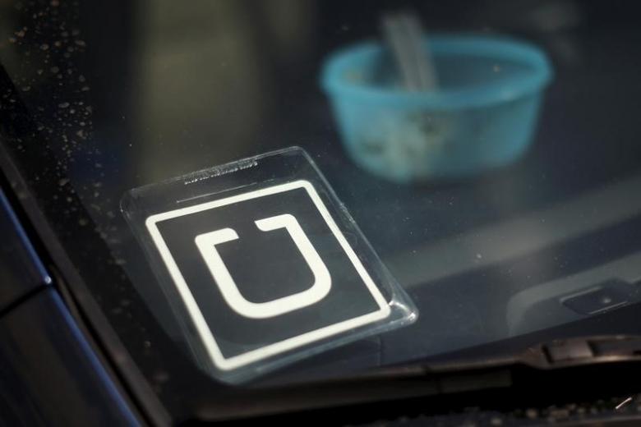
Checking: how far is the teal plastic bowl from my camera right now? Answer: 75.1 cm
Set the gripper width for the laminated uber placard: how wide is it? Answer: 12.3 cm
How long do you think the bowl rim is? Answer: 14.3 cm
Need the teal plastic bowl's length. Answer: 12.4 cm
Of the two, the laminated uber placard and the bowl rim, which one is farther back? Answer: the bowl rim
